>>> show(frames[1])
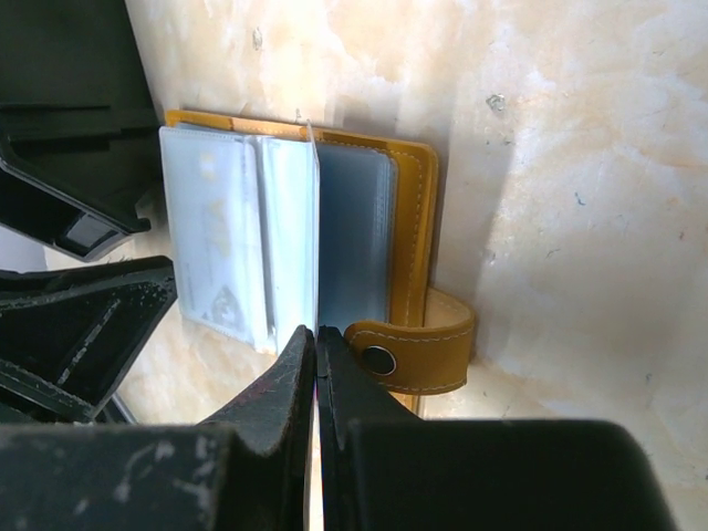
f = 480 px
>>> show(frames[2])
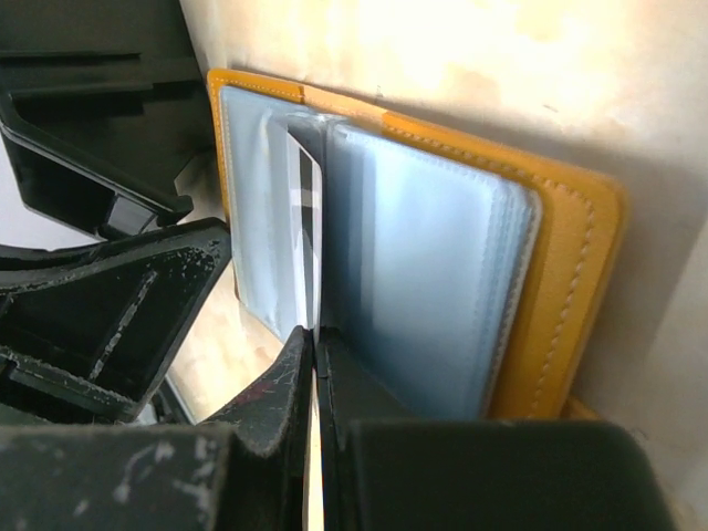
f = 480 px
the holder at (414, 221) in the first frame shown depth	142 millimeters.
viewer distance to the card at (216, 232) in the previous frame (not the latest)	203 millimeters.
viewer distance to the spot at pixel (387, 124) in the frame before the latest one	143 millimeters.
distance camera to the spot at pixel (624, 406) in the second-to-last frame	113 millimeters.
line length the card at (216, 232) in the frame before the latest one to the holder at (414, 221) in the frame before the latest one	98 millimeters.
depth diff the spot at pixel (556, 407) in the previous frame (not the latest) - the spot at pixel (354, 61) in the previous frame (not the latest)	-22 millimeters.
